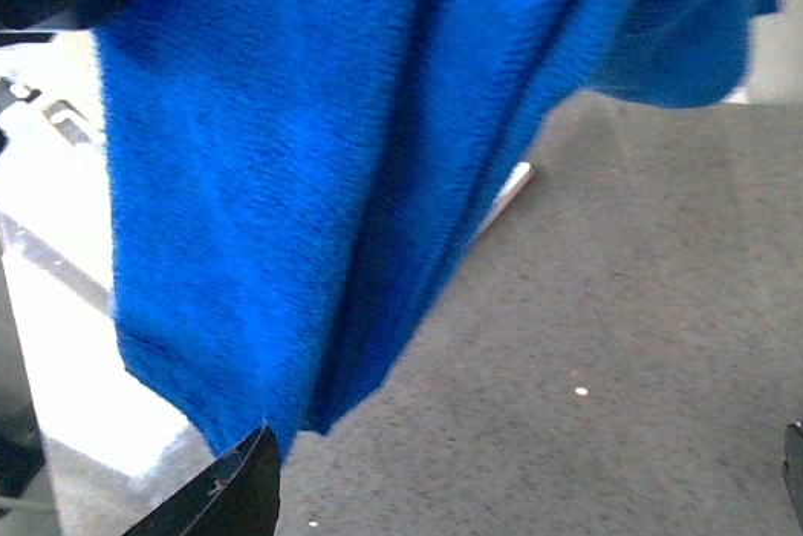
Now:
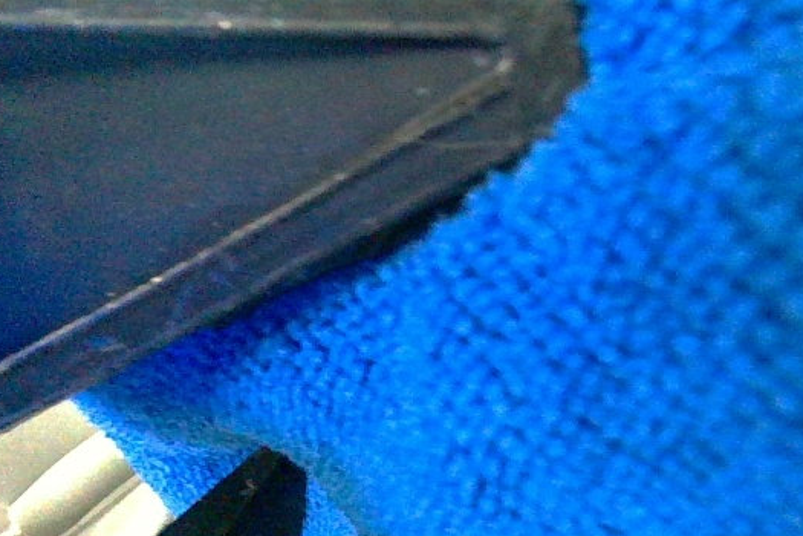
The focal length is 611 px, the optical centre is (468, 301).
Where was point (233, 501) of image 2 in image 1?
on the gripper
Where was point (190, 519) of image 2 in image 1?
on the gripper
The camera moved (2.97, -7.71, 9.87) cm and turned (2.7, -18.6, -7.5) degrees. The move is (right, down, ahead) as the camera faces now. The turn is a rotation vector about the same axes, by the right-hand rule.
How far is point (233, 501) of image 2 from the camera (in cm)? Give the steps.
Match in image 1: it moves with the camera, so can't triangulate
Estimated depth ≈ 7.7 cm
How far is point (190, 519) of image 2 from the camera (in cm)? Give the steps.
Match in image 1: it moves with the camera, so can't triangulate
Estimated depth ≈ 7.4 cm
